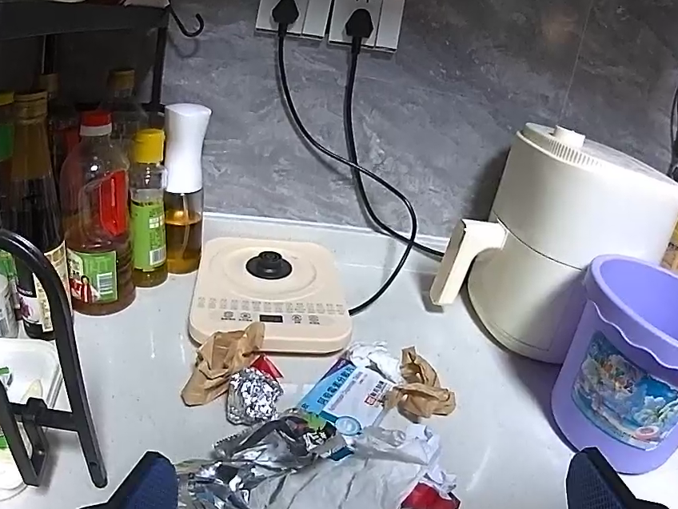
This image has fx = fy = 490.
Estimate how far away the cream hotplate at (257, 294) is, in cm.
55.4
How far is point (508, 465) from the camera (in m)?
0.428
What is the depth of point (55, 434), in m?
0.346
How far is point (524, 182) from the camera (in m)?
0.529
